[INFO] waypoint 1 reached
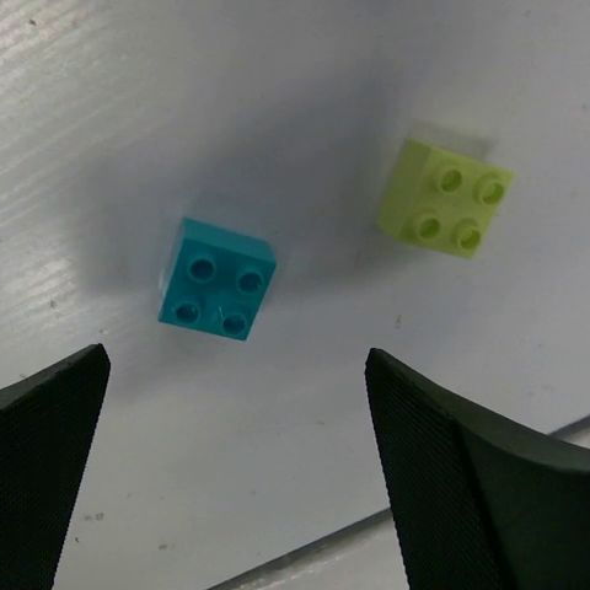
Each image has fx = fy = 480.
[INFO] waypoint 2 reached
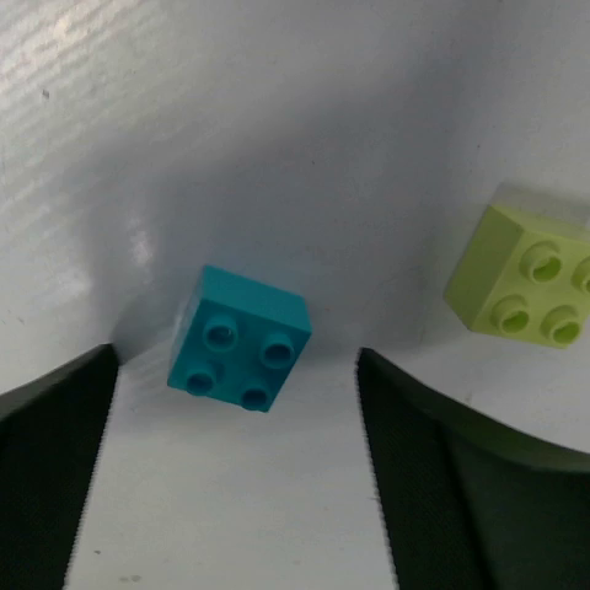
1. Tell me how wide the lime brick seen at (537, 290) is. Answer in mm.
37
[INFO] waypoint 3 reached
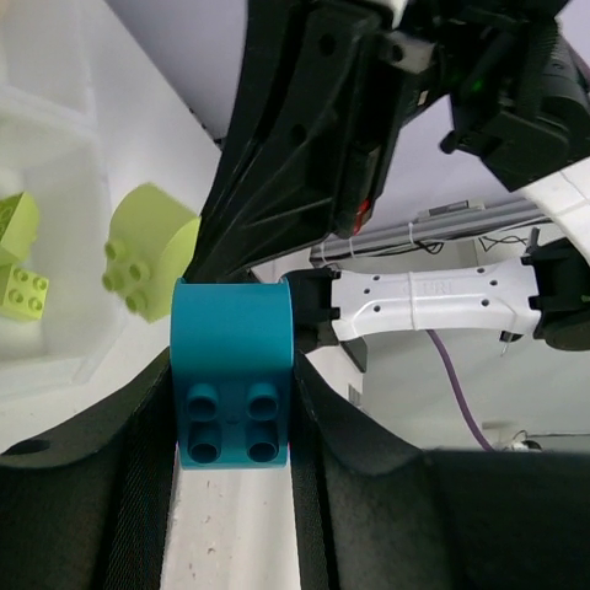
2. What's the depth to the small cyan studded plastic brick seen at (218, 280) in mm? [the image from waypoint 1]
157
